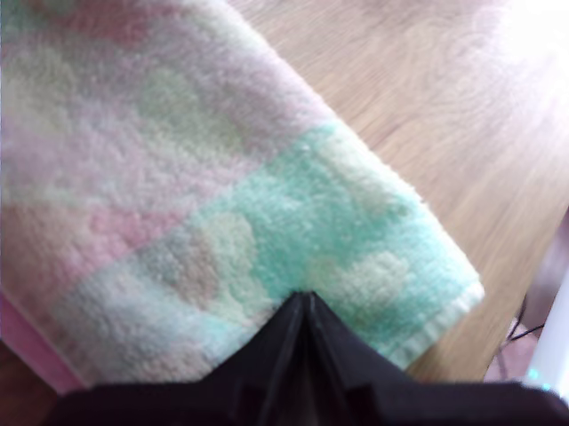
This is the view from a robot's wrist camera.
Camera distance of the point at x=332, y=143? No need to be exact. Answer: around 15 centimeters
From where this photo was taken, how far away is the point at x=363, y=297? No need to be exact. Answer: around 13 centimeters
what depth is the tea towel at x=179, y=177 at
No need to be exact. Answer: around 13 centimeters
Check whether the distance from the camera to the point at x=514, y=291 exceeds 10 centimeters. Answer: yes
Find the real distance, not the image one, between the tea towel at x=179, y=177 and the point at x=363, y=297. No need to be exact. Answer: around 7 centimeters
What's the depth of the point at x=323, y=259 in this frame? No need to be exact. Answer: around 13 centimeters
